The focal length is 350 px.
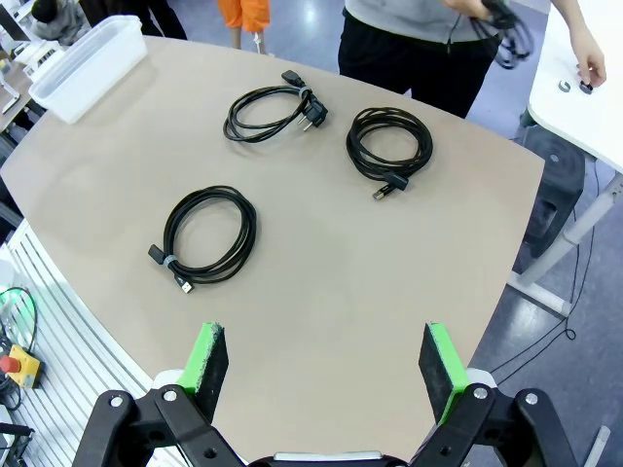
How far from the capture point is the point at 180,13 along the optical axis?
8.942ft

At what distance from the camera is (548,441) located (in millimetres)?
68

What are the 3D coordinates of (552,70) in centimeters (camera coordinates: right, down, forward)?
(52.6, -37.9, 58.4)

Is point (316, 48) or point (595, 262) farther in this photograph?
point (316, 48)

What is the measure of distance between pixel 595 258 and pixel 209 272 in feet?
5.239

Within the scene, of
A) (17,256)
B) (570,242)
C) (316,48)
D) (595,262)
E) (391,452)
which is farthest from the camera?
(316,48)

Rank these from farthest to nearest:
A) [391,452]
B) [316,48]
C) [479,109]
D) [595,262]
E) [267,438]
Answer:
[316,48]
[479,109]
[595,262]
[267,438]
[391,452]

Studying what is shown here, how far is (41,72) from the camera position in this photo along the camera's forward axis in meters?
1.031

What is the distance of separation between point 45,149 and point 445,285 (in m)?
0.950

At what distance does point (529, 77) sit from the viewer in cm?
175.4

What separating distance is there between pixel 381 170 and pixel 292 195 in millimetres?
133

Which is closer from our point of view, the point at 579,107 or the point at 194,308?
the point at 194,308

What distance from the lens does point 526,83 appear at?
5.697 feet

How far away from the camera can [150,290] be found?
1.576ft

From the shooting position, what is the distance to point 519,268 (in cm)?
128.4

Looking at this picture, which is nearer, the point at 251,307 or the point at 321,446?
the point at 321,446

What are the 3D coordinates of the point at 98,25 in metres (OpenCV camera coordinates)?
(-0.622, -0.626, 0.743)

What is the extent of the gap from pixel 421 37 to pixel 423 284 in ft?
1.858

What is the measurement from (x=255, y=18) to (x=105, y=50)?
129.9 cm

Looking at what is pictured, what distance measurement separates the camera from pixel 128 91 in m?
0.723

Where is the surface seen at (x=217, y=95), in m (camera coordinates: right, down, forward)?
(-0.192, -0.292, 0.645)

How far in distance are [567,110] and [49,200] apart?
1088 millimetres

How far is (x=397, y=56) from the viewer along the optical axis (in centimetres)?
75.0
